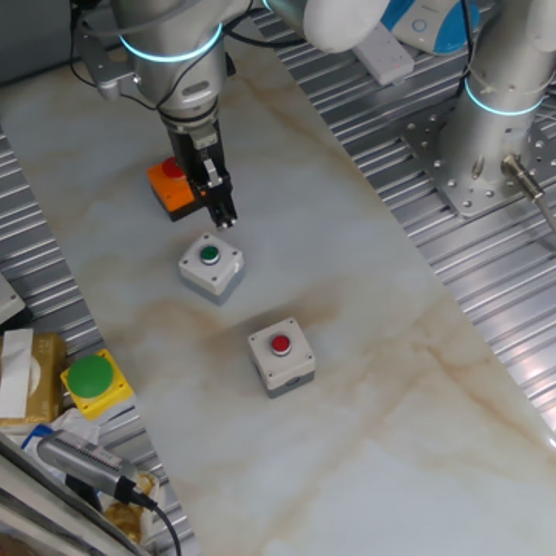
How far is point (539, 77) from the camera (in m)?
1.026
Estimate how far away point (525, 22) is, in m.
0.924
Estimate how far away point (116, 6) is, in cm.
64.0
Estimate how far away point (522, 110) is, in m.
1.081
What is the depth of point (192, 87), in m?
0.720
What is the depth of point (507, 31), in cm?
96.2
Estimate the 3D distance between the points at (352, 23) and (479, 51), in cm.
45.0
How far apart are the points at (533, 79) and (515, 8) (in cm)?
13.0
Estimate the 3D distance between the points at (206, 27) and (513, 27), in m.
0.468
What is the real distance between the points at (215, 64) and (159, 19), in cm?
9.5
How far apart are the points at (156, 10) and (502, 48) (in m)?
0.540
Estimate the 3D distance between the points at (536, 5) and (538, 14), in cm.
1.4
